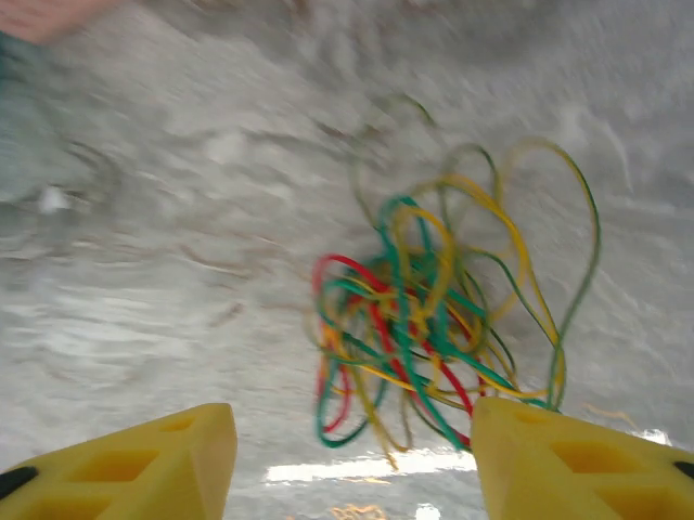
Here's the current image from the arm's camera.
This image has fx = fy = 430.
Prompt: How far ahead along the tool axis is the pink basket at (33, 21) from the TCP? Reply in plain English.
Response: Still 8.5 inches.

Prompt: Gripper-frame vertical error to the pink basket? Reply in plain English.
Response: Roughly 3.7 inches up.

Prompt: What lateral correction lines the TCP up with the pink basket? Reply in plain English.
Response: Maybe 7.3 inches to the left.

